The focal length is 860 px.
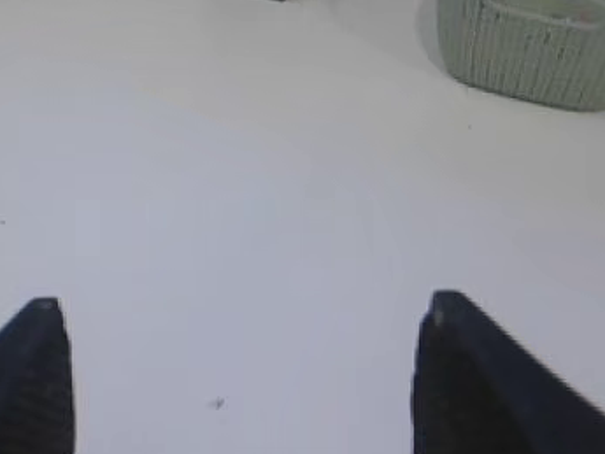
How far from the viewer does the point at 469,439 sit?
0.10 m

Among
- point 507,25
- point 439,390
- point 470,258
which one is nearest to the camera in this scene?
point 439,390

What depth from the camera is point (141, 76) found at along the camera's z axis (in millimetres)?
600

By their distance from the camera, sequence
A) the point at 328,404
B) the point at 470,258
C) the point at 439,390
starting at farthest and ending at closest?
the point at 470,258 → the point at 328,404 → the point at 439,390

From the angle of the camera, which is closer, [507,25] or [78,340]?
[78,340]

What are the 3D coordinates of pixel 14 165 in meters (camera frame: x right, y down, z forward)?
(-0.182, -0.038, 0.535)

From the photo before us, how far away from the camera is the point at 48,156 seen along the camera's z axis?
540 millimetres

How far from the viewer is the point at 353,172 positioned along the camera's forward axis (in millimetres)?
539

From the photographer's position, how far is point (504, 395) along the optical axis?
0.09 meters

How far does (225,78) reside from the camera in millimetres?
601

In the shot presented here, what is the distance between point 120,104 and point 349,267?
205 mm

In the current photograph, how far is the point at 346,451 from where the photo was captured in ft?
1.36

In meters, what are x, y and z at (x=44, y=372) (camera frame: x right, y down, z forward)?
(-0.031, 0.017, 0.103)

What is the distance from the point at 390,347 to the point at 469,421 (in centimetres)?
35.8

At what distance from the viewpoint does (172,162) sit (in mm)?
541

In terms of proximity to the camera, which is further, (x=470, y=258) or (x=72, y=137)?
(x=72, y=137)

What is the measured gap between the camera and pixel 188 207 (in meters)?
0.52

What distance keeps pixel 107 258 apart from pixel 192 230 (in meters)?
0.05

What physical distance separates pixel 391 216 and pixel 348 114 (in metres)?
0.10

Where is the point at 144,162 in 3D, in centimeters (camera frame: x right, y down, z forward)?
(-10.0, -4.1, 54.0)

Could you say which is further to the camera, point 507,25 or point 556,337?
point 507,25

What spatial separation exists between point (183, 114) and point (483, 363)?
49.1 cm

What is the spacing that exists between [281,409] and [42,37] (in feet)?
1.17
